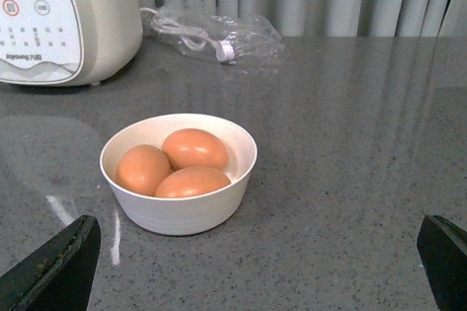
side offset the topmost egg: left 3.3cm
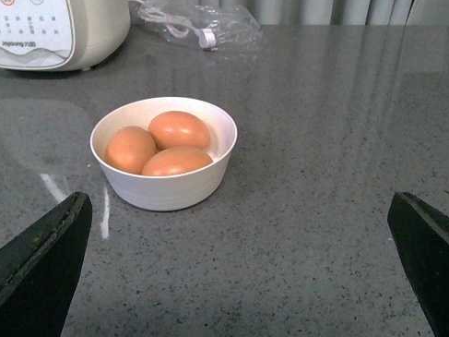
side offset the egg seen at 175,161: left 2.9cm
